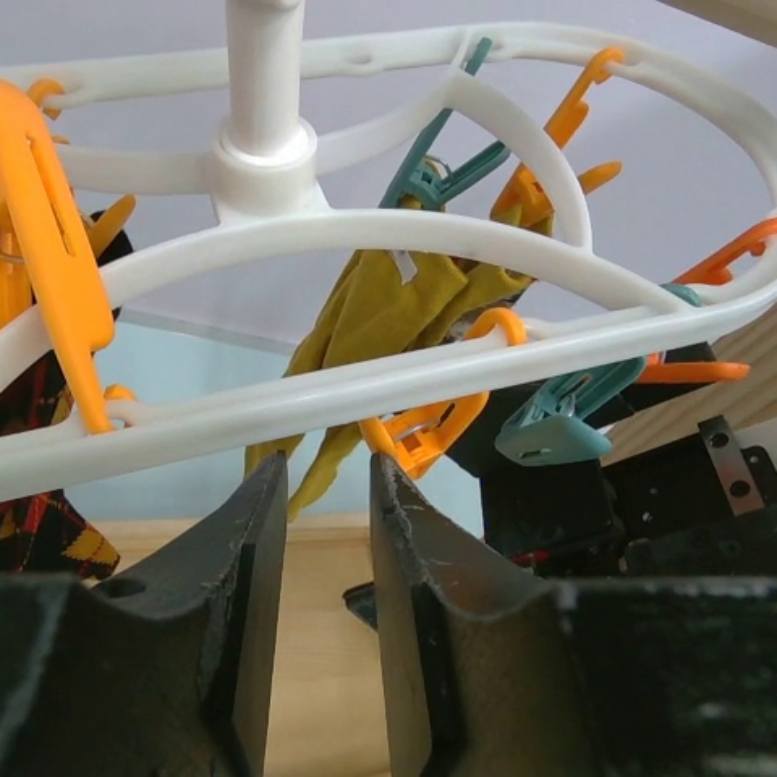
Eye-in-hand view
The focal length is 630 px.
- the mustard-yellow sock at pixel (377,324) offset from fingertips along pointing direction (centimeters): 5.5
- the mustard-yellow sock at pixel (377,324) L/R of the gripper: right
